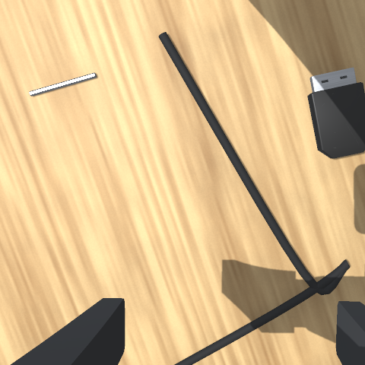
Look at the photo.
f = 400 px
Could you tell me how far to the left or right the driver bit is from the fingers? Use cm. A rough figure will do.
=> 9 cm left
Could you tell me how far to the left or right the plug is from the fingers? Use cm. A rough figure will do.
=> 6 cm right
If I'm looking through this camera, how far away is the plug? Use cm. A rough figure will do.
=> 22 cm
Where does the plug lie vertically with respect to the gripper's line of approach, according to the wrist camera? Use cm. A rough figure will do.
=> 8 cm up
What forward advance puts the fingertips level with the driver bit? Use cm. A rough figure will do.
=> 10 cm
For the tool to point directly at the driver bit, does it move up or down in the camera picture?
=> up
